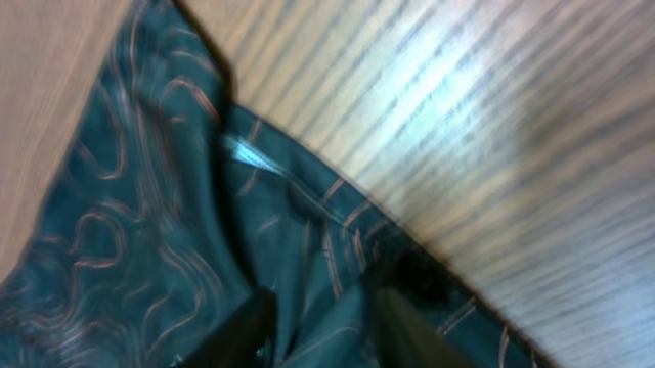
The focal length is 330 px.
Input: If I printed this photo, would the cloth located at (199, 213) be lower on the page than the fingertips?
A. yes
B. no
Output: B
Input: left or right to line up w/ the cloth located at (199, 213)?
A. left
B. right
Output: A
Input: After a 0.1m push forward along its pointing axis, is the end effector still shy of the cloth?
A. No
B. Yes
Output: A
